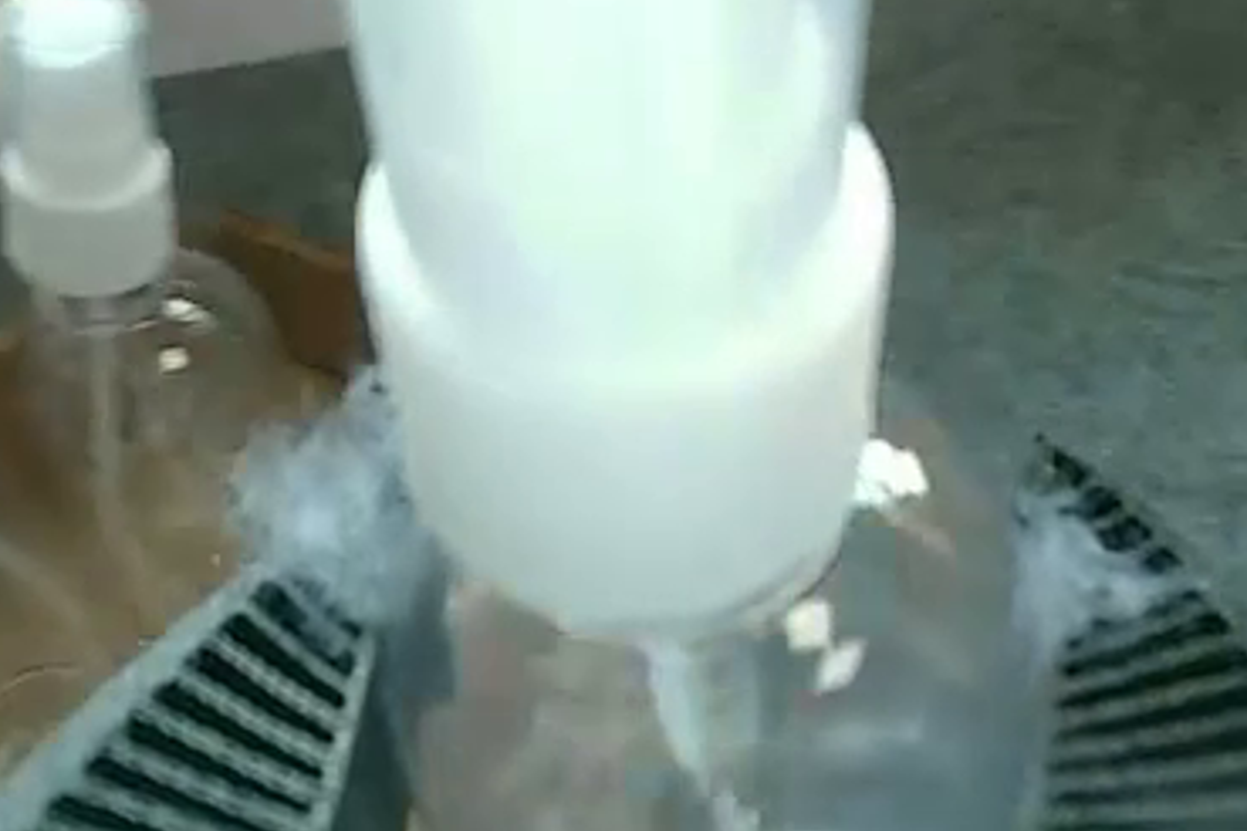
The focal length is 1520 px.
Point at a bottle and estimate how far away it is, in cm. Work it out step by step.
Position in the image: (153, 342)
Endpoints: (27, 338), (215, 260)
Size in pixels = sqrt((215 - 27)^2 + (338 - 260)^2) = 204 px
True size ≈ 3.1 cm
Distance = focal length * true size / size in pixels = 1520 * 3.1 / 204 = 23.1 cm
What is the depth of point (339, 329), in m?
0.33
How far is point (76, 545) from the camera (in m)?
0.32
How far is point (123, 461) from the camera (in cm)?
25.1
